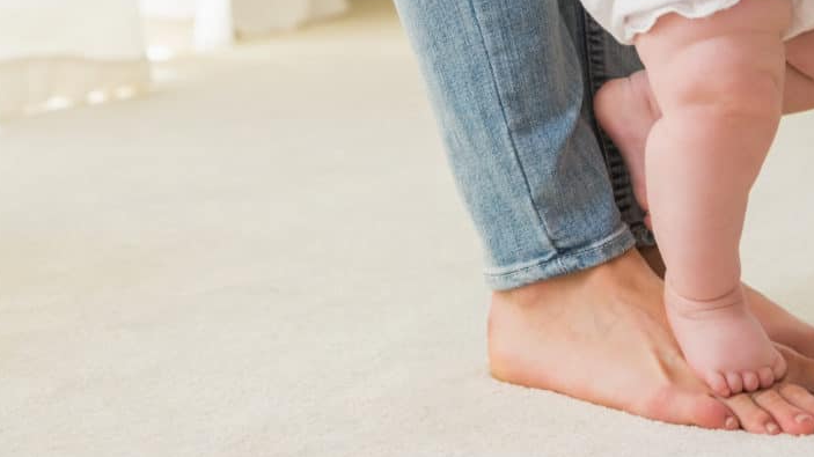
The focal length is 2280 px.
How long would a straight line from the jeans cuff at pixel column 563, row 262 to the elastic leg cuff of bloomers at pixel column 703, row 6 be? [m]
about 0.21 m
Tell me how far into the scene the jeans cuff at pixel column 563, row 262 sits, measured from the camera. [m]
about 1.44 m
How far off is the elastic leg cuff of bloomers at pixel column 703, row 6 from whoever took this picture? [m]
about 1.31 m
